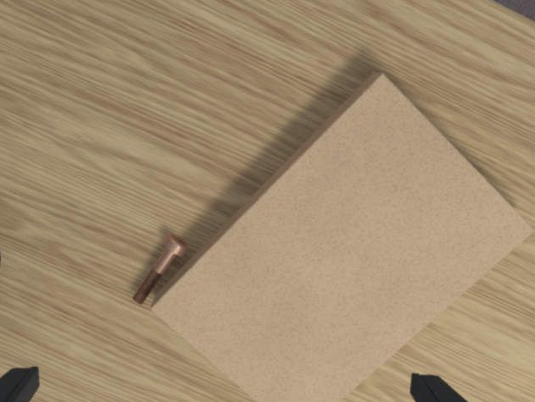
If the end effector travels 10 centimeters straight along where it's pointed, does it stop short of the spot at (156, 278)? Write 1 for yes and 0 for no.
1

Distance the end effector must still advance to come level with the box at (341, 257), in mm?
Something like 252 millimeters.

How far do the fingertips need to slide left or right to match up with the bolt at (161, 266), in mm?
About 52 millimeters left, I think.

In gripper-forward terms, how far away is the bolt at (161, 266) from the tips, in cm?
Still 27.4 centimeters.

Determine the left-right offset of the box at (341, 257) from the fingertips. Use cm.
I'd say 8.2 centimeters right.

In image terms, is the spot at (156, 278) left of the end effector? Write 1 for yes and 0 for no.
1

